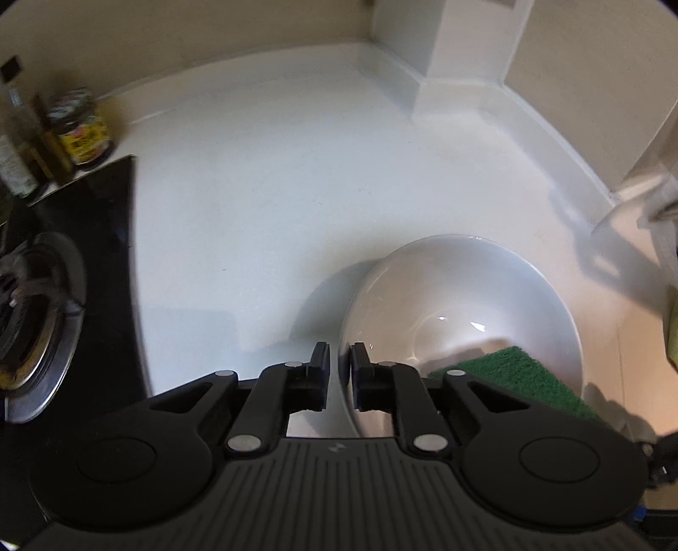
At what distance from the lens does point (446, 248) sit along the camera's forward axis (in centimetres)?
18.8

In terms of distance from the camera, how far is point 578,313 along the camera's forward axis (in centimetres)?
25.5

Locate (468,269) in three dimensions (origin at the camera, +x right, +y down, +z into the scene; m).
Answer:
(0.082, -0.005, 0.192)

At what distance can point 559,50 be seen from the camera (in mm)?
245

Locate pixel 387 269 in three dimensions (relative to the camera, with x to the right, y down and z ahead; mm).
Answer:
(26, -5, 177)

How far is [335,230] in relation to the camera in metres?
0.275

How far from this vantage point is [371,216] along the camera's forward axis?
285mm

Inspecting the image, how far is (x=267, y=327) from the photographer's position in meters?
0.228

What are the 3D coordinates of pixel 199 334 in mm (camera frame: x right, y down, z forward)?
(-106, 43, 220)

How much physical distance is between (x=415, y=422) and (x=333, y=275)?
0.191 metres

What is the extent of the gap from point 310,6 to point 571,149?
393mm

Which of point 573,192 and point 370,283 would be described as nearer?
point 370,283

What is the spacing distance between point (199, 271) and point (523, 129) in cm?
43.9

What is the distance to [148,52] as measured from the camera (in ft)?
0.894

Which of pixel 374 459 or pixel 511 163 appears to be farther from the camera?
pixel 511 163

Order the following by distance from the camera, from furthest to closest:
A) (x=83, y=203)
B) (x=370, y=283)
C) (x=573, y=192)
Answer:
(x=573, y=192) > (x=83, y=203) > (x=370, y=283)

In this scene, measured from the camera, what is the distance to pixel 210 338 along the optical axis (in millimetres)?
220

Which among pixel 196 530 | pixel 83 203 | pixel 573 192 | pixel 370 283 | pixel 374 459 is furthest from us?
pixel 573 192

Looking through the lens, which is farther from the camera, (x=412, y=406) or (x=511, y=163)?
(x=511, y=163)

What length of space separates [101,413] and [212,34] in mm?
438

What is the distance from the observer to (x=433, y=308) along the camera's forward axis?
0.661ft

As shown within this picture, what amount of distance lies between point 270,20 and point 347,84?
152 mm

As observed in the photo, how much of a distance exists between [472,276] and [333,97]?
1.061 feet
